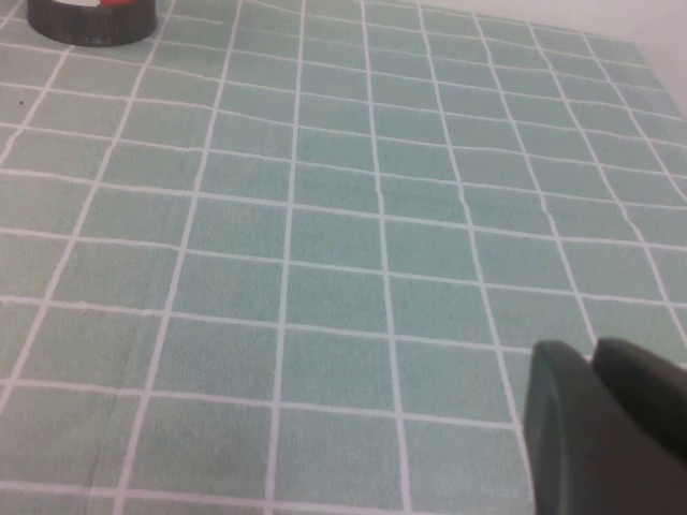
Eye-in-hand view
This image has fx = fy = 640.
[request] Does the point at 48,431 or the point at 646,475 sit farther from the camera? Format: JSON
[reply] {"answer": "point at 48,431"}
[request] Does the point at 498,367 or the point at 350,88 sit farther from the camera? Format: JSON
[reply] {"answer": "point at 350,88"}
[request] Does the point at 569,271 or the point at 90,26 sit farther from the camera? Format: JSON
[reply] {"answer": "point at 90,26"}
[request] More than 10 inches between the camera and the point at 632,218? Format: JSON
[reply] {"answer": true}
